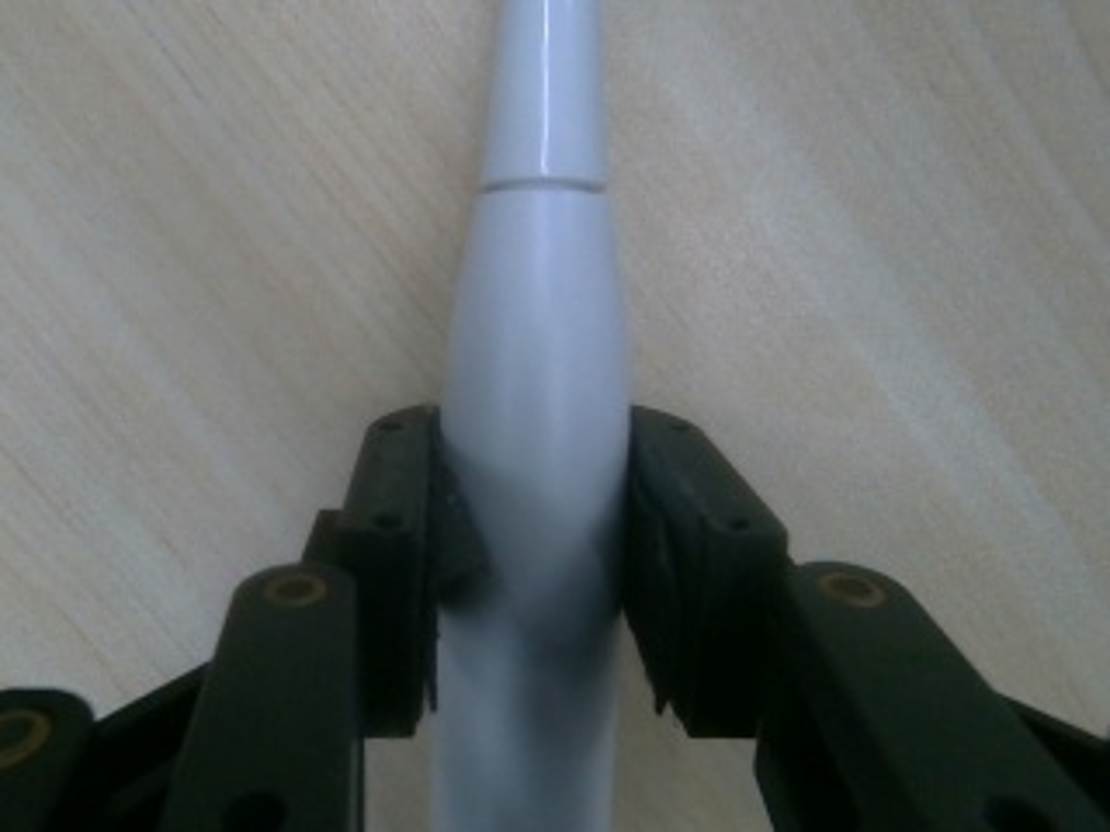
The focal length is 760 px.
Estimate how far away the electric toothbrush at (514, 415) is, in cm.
8.5
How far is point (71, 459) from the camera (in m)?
0.117
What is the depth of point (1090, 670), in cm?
11.7
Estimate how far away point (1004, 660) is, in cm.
11.7
